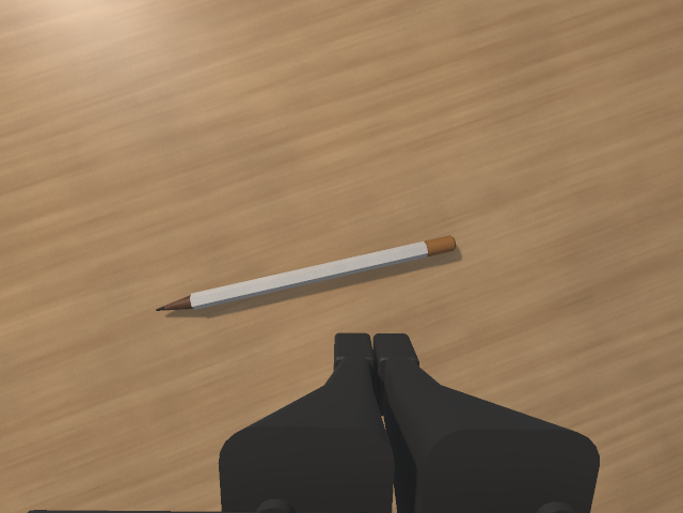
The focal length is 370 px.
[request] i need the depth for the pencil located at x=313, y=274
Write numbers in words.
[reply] Seventeen centimetres.
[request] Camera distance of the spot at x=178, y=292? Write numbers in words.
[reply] Seventeen centimetres.
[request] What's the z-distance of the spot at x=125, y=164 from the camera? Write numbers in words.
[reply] Seventeen centimetres.
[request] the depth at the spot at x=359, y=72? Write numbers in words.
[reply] Eighteen centimetres.
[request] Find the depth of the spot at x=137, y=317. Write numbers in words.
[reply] Seventeen centimetres.
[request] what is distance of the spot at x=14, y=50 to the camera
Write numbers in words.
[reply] Sixteen centimetres.
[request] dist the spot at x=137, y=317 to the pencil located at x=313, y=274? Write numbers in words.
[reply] Eight centimetres.
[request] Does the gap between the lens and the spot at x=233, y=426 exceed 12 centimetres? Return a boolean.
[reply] True
